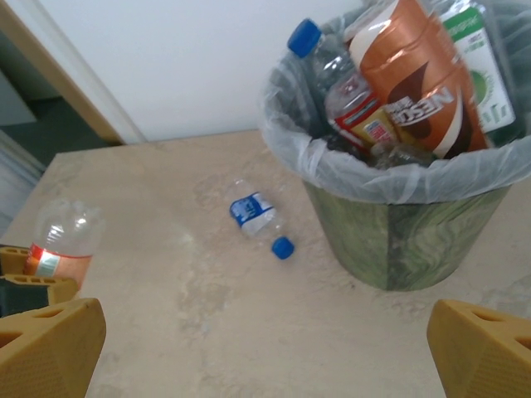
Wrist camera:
Query: Using a depth slice that isolates whichever of the orange-brown bottle at pixel 402,50 and the labelled bottle at pixel 259,220 is nearer, would the slice exclude the labelled bottle at pixel 259,220?
Result: Yes.
Query: If the arm must stay on the far side of the labelled bottle at pixel 259,220 from the orange-brown bottle at pixel 402,50, which side of the labelled bottle at pixel 259,220 should it be on, right or left?
Result: Left.
Query: For a person standing opposite the camera and facing it, which side of the labelled bottle at pixel 259,220 is the orange-brown bottle at pixel 402,50 on from their point of view, left or right?
Result: Left.
Query: Suppose one were moved onto the camera's line of sight to the other, both keeping their distances. Which of the labelled bottle at pixel 259,220 or the orange-brown bottle at pixel 402,50 would be blocked?
Result: The labelled bottle.
